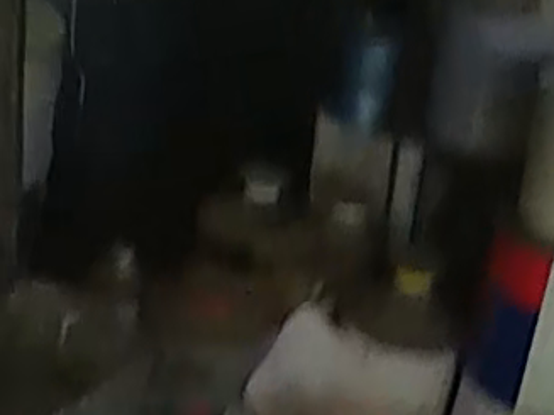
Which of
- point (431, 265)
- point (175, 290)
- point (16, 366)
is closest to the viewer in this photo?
point (16, 366)

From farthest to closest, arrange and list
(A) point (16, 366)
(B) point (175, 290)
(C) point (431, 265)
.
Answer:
1. (C) point (431, 265)
2. (B) point (175, 290)
3. (A) point (16, 366)

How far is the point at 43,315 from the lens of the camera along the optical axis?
63.2 centimetres

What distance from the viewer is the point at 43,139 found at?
2.660 feet

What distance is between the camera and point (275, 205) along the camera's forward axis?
0.831 m

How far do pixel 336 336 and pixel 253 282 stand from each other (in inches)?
2.98

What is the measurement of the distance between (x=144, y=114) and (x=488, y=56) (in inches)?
20.98

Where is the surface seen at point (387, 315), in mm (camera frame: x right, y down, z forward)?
(89, 88, 805)

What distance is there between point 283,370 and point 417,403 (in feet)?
0.327

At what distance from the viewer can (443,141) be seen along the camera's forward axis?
0.770 m

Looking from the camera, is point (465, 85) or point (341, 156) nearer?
point (465, 85)

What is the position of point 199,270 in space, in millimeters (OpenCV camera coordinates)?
(-60, 48, 766)

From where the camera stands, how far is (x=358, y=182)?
0.846 meters

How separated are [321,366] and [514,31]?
10.86 inches

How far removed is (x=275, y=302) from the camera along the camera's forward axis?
73.3 cm

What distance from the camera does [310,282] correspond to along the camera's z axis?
753 millimetres

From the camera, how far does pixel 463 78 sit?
2.437 ft

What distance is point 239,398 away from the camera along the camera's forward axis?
0.699 m

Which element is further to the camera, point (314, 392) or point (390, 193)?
point (390, 193)

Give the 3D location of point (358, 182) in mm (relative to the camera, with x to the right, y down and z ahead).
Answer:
(69, -22, 846)

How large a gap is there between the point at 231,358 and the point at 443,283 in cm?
19.2

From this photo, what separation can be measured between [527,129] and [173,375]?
0.989ft
